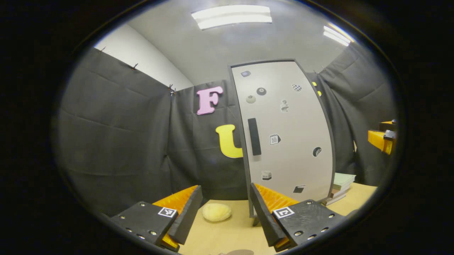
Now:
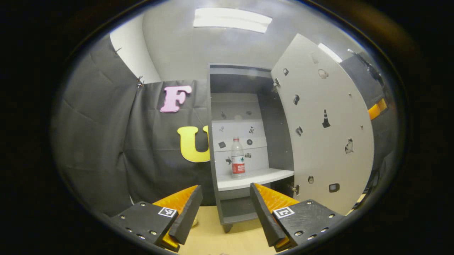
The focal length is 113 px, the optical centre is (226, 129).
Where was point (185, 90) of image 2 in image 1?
[217, 91]
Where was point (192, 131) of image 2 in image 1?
[230, 129]
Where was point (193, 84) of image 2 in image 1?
[223, 83]
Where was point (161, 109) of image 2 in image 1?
[198, 112]
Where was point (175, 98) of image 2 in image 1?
[208, 100]
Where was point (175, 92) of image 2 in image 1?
[208, 94]
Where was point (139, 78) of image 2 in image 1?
[169, 86]
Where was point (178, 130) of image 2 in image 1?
[216, 129]
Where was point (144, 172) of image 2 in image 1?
[187, 170]
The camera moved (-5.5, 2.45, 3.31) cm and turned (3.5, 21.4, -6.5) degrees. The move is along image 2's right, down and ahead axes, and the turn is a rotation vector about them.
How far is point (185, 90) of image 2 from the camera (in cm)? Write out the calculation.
Match in image 1: (217, 91)
Lens distortion: too large to triangulate
Estimated depth ≈ 103.8 cm
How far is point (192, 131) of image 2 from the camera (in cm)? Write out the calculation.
Match in image 1: (230, 129)
Lens distortion: small
Without the rotation = (230, 129) rotated by (-3.5, -21.4, 6.5) degrees = (186, 134)
Shift in x = 186 - 192 = -6 px, too small to triangulate
Estimated depth ≈ 87.4 cm
